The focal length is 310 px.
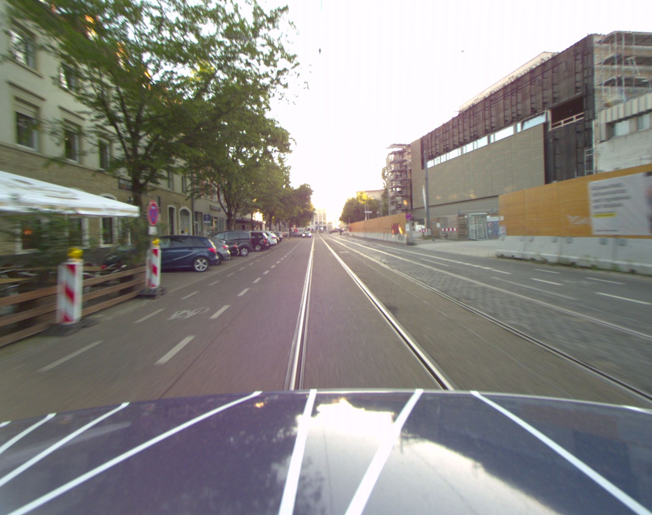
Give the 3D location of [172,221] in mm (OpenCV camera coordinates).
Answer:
(-12014, -2821, 23665)

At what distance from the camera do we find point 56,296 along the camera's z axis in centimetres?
514

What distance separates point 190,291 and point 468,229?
2608 cm

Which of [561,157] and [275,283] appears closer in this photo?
[275,283]

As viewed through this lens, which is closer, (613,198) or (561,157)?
(613,198)

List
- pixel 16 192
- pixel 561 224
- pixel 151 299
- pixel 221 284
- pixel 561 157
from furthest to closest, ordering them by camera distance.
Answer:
pixel 561 157 → pixel 561 224 → pixel 221 284 → pixel 151 299 → pixel 16 192

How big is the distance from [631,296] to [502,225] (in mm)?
8707

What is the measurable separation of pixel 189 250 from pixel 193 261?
19.8 inches

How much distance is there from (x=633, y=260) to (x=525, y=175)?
112 feet

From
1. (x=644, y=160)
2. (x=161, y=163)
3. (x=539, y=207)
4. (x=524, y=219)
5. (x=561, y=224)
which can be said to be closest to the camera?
(x=161, y=163)

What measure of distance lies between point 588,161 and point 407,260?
28703 millimetres

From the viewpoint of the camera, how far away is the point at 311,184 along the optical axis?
43151 mm

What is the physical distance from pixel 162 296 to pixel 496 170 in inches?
1805

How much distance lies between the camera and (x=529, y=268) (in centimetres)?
1224

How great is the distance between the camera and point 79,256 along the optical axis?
5.71 m

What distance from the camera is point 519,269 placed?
12.0m

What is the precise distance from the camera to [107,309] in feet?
21.8

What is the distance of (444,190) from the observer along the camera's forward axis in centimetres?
5484

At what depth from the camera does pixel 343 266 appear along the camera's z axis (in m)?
13.9

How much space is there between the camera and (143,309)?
24.5 ft

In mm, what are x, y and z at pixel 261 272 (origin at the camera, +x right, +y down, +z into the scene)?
(-2764, 596, 13230)

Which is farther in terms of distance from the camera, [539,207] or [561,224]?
[539,207]

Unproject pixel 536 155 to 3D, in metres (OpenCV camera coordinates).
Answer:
(24.21, -11.85, 36.28)
